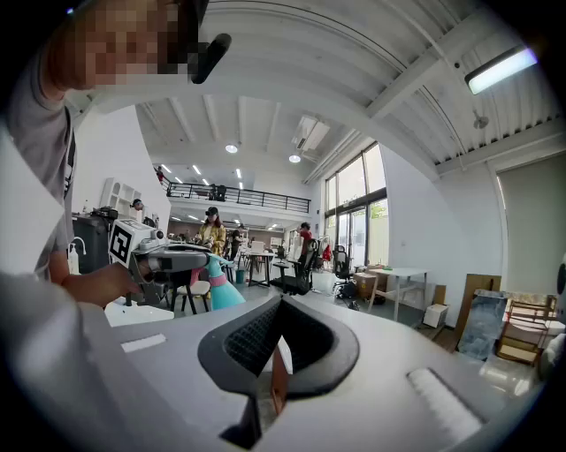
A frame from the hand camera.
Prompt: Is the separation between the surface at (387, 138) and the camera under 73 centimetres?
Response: no

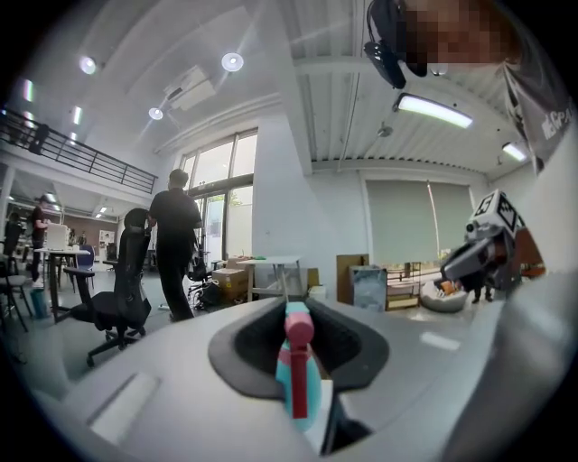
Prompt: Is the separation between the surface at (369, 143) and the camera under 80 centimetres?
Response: no

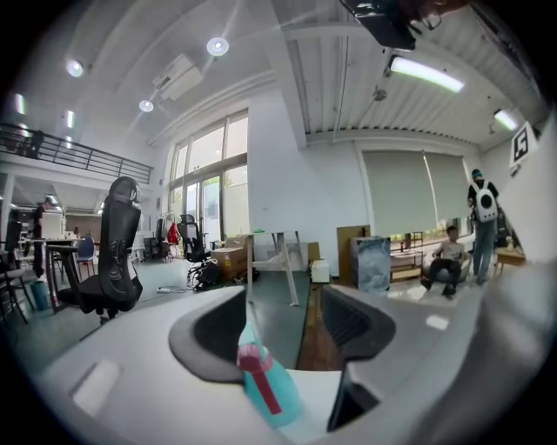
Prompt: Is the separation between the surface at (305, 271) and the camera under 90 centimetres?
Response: no

